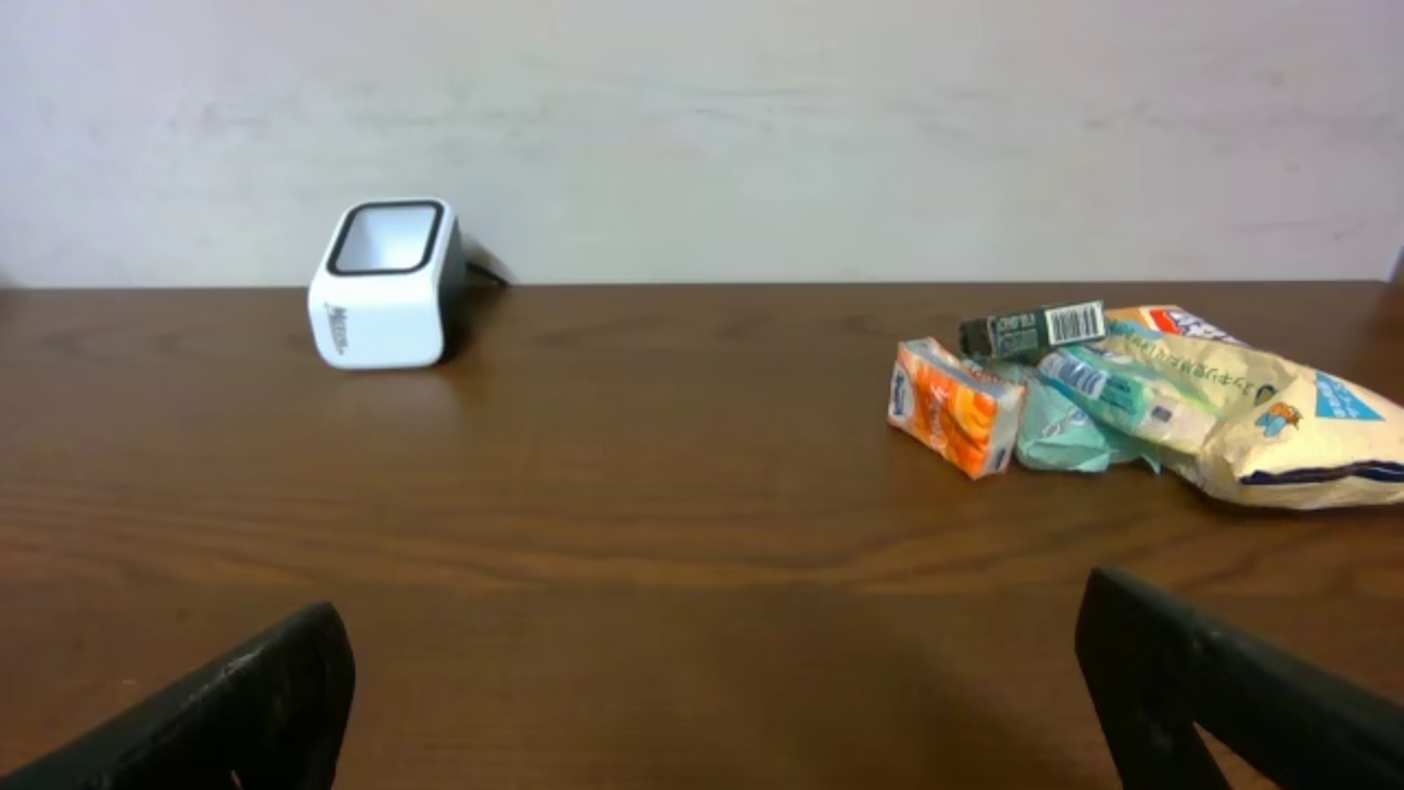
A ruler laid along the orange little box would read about 3 in.
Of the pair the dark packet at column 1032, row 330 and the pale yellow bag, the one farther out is the dark packet.
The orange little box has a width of 2 in.
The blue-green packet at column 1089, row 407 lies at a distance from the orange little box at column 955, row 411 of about 3 in.
